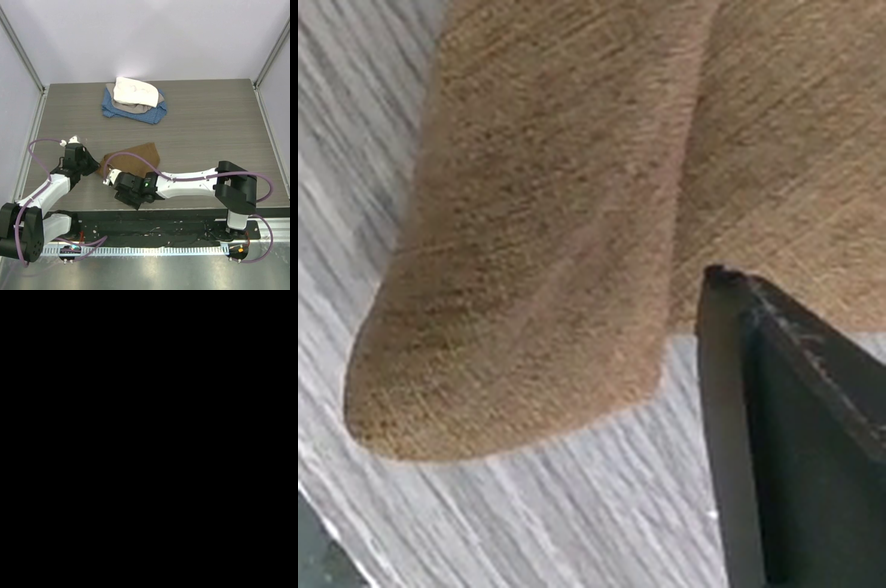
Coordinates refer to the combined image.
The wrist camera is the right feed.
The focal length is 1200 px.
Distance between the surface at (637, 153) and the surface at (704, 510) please ~8.7 centimetres.
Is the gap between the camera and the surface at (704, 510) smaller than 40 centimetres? Yes.
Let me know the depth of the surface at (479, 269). ~15.4 centimetres.
